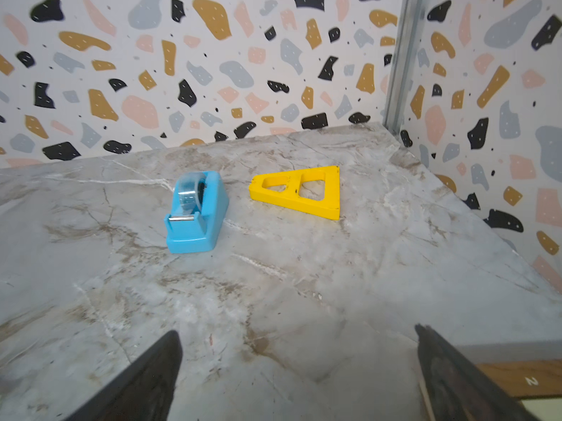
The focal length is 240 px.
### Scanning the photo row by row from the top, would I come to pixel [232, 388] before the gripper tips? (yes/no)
no

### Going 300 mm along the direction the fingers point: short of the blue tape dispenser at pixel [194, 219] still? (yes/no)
no

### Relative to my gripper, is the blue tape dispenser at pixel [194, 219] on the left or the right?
left

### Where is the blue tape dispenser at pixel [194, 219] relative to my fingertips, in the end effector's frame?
112 mm to the left, 36 mm down and 153 mm forward

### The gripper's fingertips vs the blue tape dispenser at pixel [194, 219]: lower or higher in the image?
lower

